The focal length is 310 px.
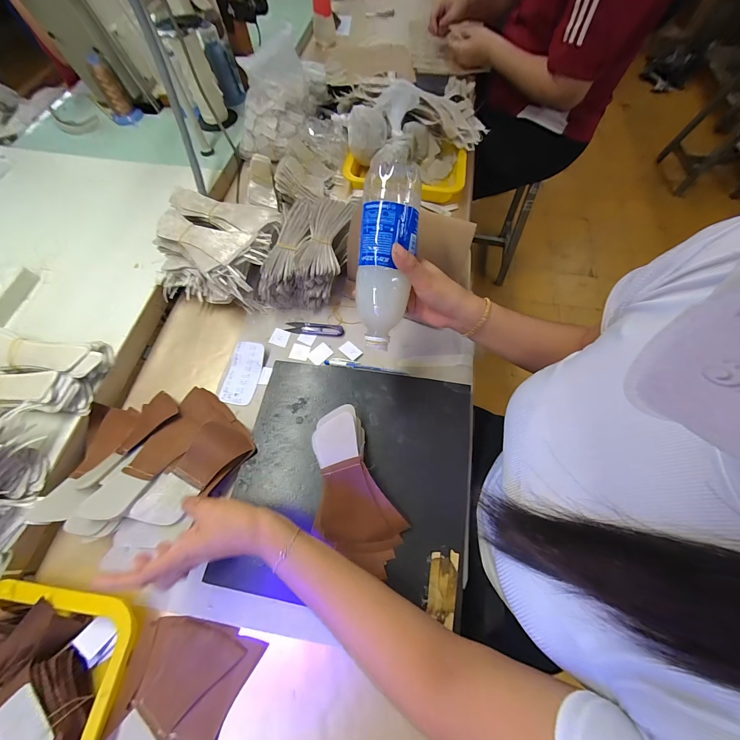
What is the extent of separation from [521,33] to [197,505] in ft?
4.018

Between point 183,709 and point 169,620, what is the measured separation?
84 mm

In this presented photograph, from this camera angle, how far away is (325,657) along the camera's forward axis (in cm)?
35.9

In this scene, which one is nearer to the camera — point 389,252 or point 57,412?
point 389,252

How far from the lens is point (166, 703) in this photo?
336 millimetres

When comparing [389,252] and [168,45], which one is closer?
[389,252]

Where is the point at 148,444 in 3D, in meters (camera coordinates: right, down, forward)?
(-0.306, 0.104, 0.430)

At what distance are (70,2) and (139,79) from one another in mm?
136

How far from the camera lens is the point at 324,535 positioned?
380mm

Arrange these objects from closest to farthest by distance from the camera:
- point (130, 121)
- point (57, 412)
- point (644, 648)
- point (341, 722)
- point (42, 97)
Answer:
point (644, 648)
point (341, 722)
point (57, 412)
point (130, 121)
point (42, 97)

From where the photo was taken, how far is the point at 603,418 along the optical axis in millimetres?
227

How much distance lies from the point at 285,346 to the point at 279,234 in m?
0.187

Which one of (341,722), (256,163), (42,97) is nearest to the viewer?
(341,722)

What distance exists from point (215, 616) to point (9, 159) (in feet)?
3.359

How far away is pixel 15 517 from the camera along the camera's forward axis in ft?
1.261

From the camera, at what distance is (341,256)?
1.819ft

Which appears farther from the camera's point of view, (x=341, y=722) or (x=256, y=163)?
(x=256, y=163)

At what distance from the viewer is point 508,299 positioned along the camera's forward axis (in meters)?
1.437

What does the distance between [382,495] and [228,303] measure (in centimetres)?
40.6

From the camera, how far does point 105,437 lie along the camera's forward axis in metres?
0.460

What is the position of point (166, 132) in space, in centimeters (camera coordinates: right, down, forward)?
(-52.1, -60.7, 79.4)

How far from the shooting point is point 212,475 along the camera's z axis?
1.329ft

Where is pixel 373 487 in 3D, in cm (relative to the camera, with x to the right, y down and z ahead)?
(0.4, 14.7, 38.7)
